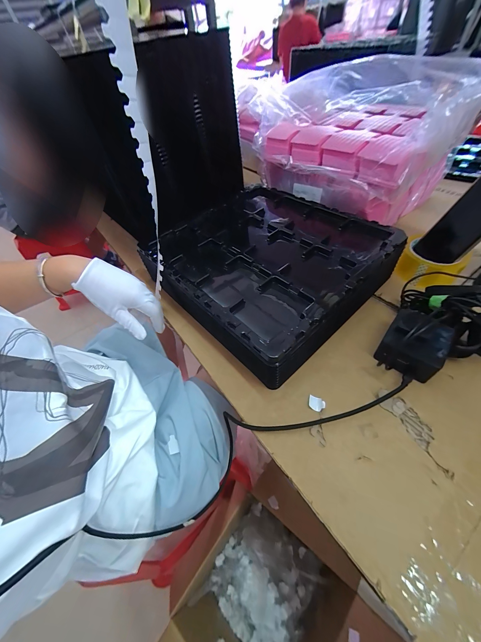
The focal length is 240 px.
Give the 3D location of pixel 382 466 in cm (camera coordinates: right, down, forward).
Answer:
(16.5, 16.8, 27.4)

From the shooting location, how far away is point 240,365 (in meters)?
0.372

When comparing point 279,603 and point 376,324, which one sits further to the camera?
point 279,603

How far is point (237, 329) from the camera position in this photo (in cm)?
31.9

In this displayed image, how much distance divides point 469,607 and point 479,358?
0.286 meters

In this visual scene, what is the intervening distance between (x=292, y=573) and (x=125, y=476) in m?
0.604

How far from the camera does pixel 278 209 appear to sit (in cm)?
58.1

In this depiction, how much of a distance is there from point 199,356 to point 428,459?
328 millimetres

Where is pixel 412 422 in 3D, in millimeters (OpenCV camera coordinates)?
(221, 130, 303)

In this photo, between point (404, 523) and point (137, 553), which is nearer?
point (404, 523)

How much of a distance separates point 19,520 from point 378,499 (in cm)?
32.6

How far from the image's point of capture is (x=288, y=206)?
0.558 m

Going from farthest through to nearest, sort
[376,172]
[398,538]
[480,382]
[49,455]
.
1. [376,172]
2. [480,382]
3. [398,538]
4. [49,455]

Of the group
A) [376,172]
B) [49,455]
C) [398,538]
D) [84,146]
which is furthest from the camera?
[84,146]

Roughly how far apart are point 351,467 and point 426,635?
12.5 cm

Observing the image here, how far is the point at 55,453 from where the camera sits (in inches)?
8.48

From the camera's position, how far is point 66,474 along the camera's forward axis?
0.700 feet

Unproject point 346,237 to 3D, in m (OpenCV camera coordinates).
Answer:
(0.216, -0.169, 0.482)

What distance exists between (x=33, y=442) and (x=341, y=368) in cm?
36.9

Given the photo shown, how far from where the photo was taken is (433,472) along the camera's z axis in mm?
268

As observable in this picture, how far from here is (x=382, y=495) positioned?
25.5 cm

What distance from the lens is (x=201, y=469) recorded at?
392mm

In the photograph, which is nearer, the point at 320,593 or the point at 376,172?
the point at 376,172
